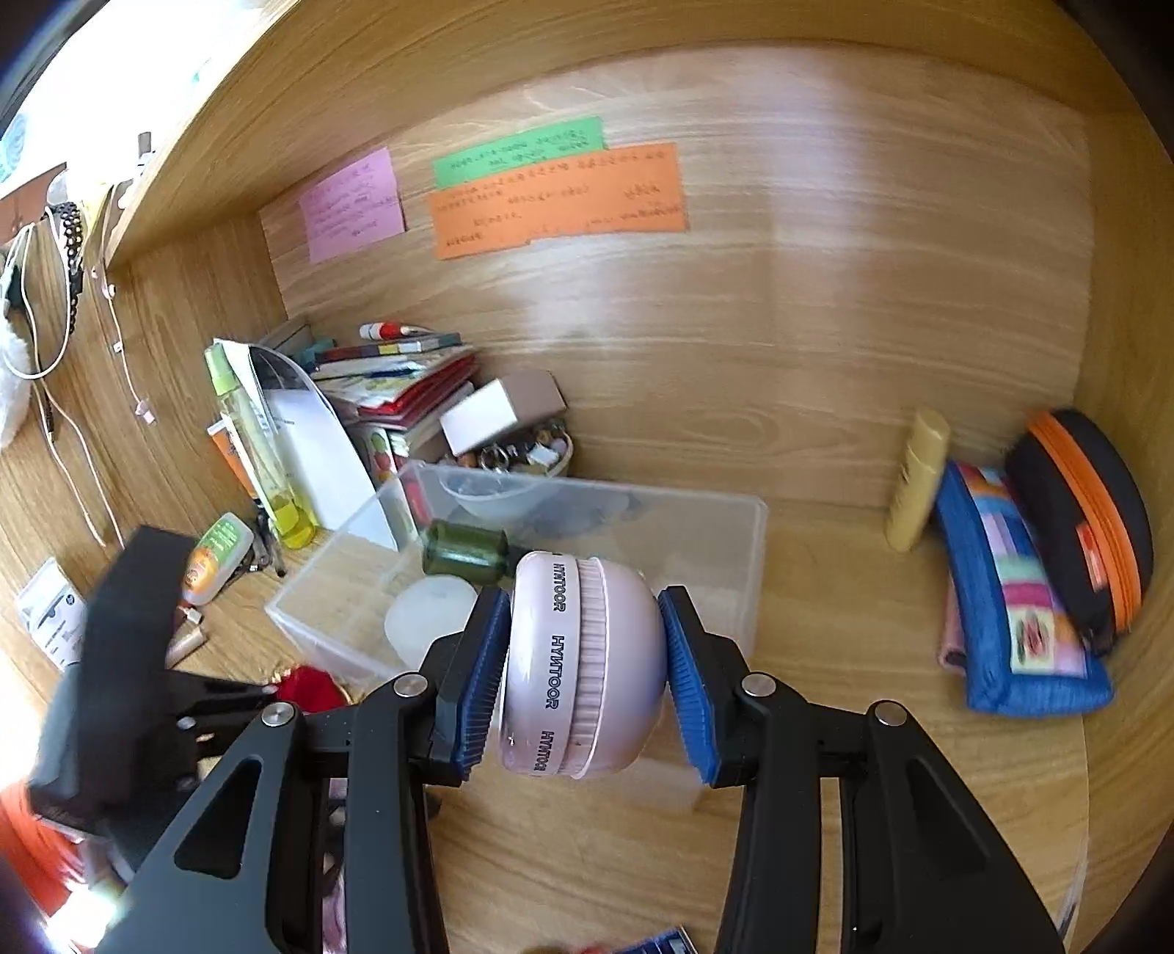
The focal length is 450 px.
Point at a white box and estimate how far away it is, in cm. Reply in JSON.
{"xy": [478, 412], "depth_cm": 32.5}
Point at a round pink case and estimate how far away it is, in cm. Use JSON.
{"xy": [581, 660], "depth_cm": 8.8}
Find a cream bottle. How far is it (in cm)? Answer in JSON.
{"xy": [919, 476], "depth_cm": 23.5}
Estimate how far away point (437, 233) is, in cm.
32.6
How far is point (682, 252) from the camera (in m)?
0.272
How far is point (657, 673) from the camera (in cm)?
9.4
